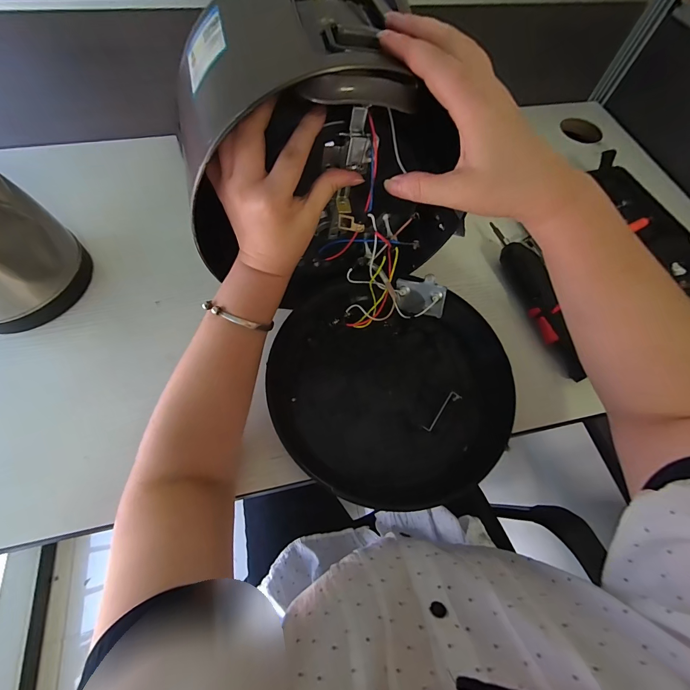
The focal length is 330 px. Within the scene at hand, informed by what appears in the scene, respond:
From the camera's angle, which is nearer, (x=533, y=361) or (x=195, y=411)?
(x=195, y=411)

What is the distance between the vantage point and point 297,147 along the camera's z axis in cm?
23.5

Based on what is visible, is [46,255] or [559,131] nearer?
[46,255]

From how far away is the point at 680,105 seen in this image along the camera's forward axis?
0.560 meters

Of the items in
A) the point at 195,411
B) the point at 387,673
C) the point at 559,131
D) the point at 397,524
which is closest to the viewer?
the point at 387,673

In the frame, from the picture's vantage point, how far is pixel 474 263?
1.560ft

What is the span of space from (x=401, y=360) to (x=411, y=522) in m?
0.295

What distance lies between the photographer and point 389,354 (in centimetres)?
39.6

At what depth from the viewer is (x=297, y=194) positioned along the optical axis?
267 mm

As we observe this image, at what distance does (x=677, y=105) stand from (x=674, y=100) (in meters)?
0.011

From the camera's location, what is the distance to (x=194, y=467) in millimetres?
257

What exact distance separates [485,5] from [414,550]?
29.61 inches

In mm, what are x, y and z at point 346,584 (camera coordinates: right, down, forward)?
(1, 186, 255)

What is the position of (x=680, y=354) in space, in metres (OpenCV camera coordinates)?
(0.242, 0.007, 0.237)

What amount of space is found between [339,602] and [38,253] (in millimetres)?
455

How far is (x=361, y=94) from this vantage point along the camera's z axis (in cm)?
22.0

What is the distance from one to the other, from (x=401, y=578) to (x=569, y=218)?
290 mm

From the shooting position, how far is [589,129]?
0.632 m

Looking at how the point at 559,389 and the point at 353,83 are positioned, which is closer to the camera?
the point at 353,83

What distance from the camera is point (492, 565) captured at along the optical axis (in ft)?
0.889

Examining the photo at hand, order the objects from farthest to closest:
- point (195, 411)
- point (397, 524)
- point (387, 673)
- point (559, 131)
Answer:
point (559, 131)
point (397, 524)
point (195, 411)
point (387, 673)

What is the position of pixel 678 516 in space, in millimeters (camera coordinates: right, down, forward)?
(200, 103, 197)

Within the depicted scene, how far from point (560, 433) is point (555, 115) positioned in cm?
61.6
